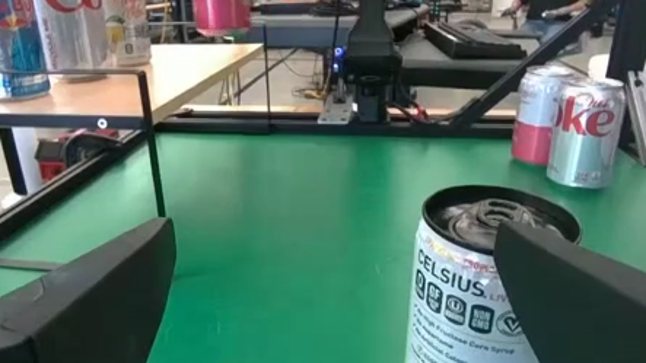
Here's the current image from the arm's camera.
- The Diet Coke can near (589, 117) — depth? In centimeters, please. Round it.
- 52 centimeters
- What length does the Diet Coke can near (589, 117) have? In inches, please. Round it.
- 5 inches
